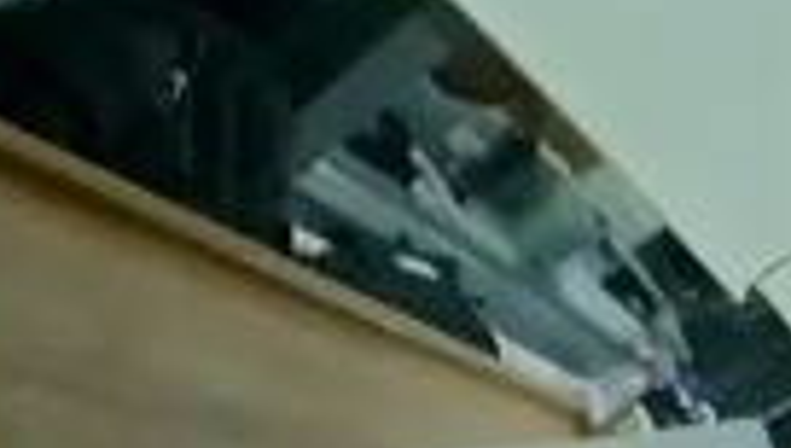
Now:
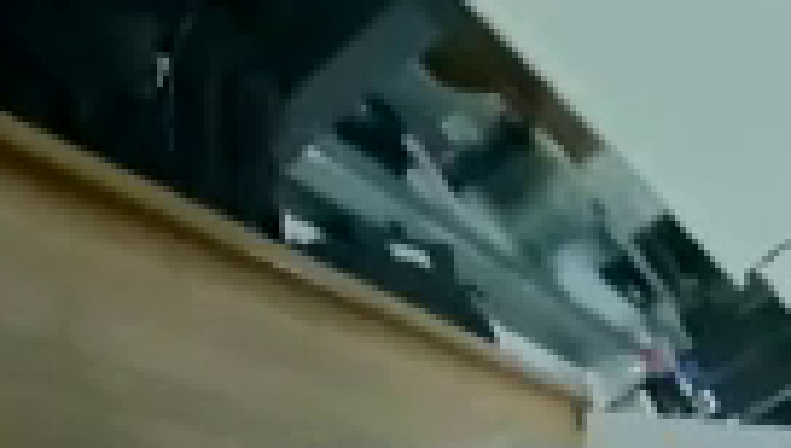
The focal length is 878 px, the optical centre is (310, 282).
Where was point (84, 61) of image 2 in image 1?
[103, 75]
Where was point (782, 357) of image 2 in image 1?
[779, 370]
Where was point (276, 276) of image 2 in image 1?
[290, 292]
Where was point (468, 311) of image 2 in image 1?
[471, 323]
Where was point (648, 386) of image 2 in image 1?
[646, 400]
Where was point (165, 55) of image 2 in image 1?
[182, 70]
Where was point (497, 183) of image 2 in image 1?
[500, 195]
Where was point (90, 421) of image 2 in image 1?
[129, 431]
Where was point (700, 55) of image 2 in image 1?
[701, 74]
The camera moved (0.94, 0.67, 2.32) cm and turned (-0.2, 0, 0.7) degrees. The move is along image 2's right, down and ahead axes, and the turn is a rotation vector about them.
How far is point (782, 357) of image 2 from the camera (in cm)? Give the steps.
Same point in image 1: (779, 370)
Lens distortion: too large to triangulate
Depth by eye ≈ 210.6 cm
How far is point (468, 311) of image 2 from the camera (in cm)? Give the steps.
Same point in image 1: (471, 323)
Lens distortion: small
Without the rotation = (471, 323) rotated by (0.2, 0, -0.7) degrees = (471, 318)
Shift in y = 318 − 311 = 7 px, too small to triangulate
Depth by eye ≈ 118.4 cm
